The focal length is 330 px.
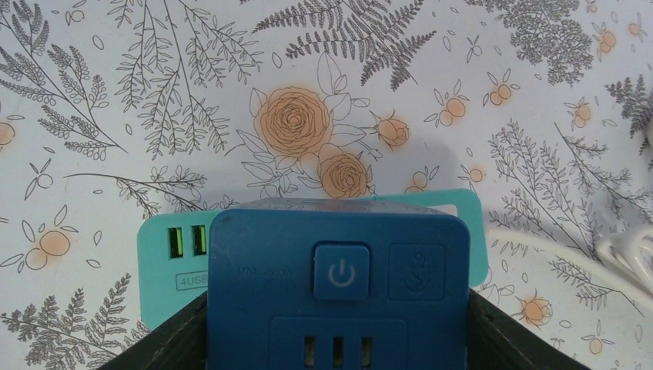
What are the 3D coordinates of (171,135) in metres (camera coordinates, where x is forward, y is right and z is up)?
(0.170, -0.080, 0.025)

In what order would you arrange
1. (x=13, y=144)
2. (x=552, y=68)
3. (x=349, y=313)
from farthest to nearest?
1. (x=552, y=68)
2. (x=13, y=144)
3. (x=349, y=313)

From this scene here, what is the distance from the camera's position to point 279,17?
7.36 inches

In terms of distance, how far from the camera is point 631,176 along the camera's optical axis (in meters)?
0.223

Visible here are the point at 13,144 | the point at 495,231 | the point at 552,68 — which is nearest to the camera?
the point at 13,144

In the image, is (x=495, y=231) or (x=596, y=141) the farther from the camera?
(x=596, y=141)

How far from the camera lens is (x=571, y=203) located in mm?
212

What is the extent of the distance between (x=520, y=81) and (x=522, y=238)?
0.100 m

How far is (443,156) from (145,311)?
0.172m

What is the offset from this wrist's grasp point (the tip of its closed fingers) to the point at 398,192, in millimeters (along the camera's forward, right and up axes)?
(95, 38, 30)

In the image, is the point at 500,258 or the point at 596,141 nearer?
the point at 500,258

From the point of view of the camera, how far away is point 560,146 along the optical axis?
21.5 centimetres

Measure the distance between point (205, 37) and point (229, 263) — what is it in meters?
0.149

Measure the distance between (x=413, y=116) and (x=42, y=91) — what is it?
0.193 meters

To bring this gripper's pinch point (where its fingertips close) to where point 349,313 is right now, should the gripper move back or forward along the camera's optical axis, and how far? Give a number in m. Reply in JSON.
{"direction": "back", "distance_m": 0.022}

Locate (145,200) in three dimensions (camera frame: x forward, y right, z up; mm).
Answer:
(165, -91, -8)

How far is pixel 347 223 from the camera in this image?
0.074m

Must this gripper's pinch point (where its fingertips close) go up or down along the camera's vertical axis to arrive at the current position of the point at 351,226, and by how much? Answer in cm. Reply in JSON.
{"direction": "up", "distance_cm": 2.5}

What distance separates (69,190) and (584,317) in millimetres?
300

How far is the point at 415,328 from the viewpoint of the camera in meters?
0.074

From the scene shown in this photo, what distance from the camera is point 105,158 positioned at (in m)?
0.163

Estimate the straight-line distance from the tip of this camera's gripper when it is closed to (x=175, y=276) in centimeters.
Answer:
7.9

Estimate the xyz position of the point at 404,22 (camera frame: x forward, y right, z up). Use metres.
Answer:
(0.202, 0.047, 0.098)

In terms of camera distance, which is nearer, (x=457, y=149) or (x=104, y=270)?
(x=104, y=270)

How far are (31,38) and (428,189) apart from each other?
219 mm

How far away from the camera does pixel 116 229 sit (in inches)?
6.35

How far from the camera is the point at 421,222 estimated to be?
0.245 feet
